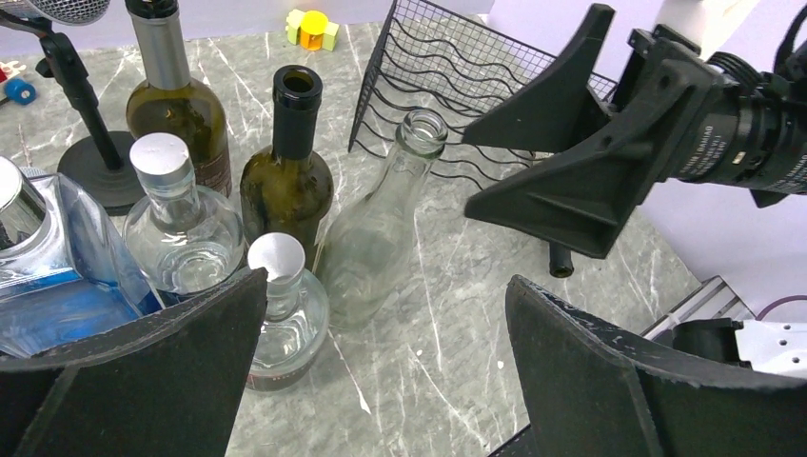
If the silver cap at pixel x=24, y=211 switched sides relative to the gripper, would it end up on the camera's right? Answer: yes
Counting everything to the gripper's left as seen by the camera, is the dark green wine bottle at pixel x=286, y=178 one of the things counted? Answer: yes
Suppose scene points in front of the lens get negative z values. Which object's z is the maximum of the two, the silver cap at pixel x=24, y=211 or the dark green wine bottle at pixel x=286, y=178? Answer: the silver cap
If objects were handed over in order from the top of the image to the bottom, which of the blue bottle at pixel x=74, y=286 or the dark green wine bottle at pixel x=286, y=178 would be handed over last? Answer: the blue bottle
Of the statements the silver cap at pixel x=24, y=211 is nearer or the dark green wine bottle at pixel x=286, y=178 is nearer, regarding closeness to the lens, which one is an error? Answer: the dark green wine bottle is nearer
Tap the silver cap at pixel x=24, y=211 on its right side, camera view. Does the silver cap at pixel x=24, y=211 end up farther or closer, relative to the dark green wine bottle at pixel x=286, y=178? Answer: farther
